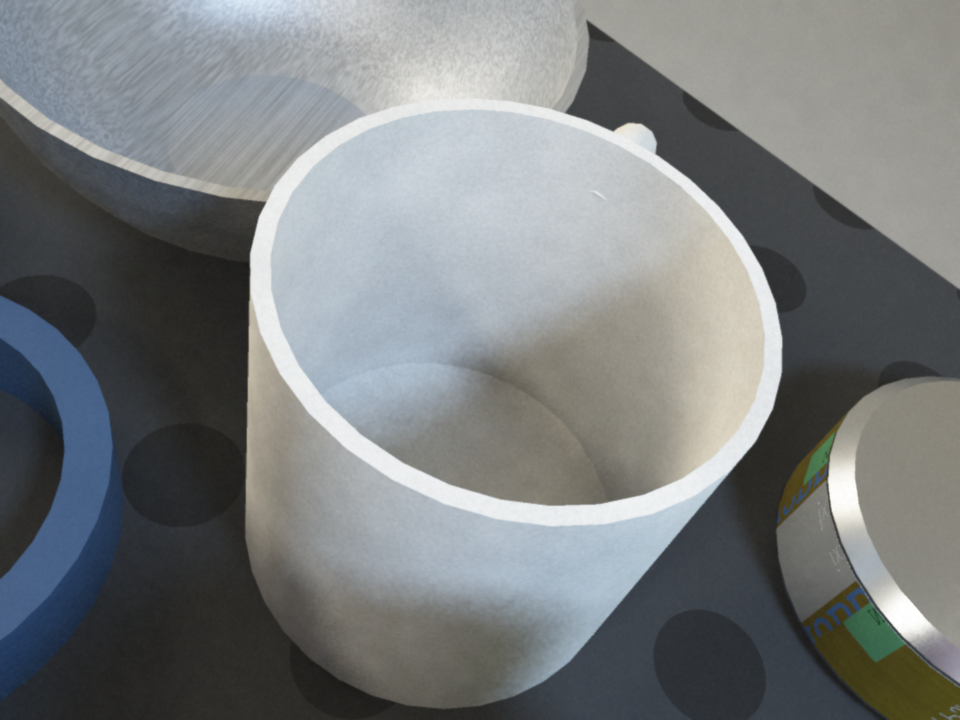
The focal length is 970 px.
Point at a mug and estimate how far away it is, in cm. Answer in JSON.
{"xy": [490, 376], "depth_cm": 24.8}
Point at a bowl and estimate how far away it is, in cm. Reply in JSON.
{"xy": [251, 90], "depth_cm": 29.2}
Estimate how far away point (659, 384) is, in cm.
20.4
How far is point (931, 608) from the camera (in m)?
0.198
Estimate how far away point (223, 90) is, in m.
0.290
